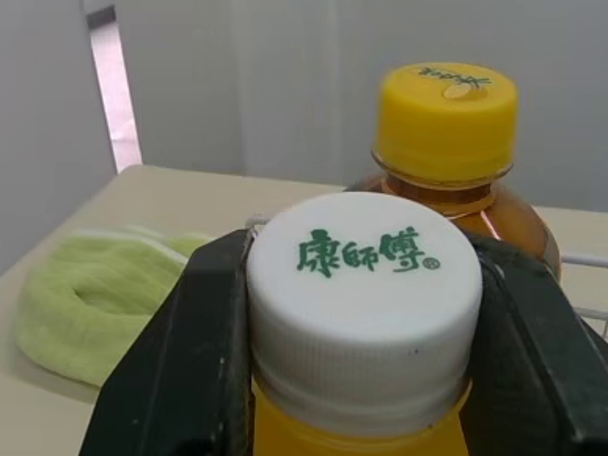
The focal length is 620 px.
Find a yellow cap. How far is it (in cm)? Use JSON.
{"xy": [446, 115], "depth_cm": 9.6}
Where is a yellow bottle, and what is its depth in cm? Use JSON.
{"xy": [363, 282], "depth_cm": 7.8}
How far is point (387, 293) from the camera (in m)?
0.076
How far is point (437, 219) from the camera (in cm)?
8.8
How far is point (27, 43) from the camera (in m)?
0.775
